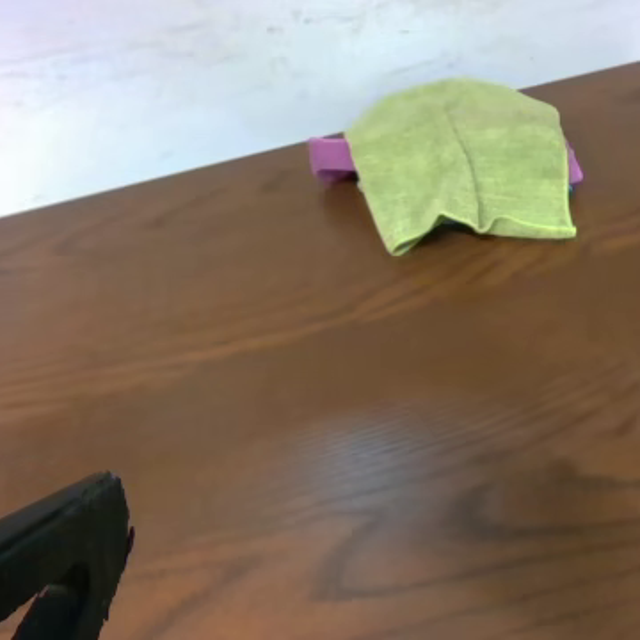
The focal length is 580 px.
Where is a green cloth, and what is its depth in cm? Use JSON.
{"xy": [457, 144], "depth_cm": 58.8}
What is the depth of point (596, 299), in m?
0.498
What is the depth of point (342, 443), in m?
0.425
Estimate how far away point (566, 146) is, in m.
0.602
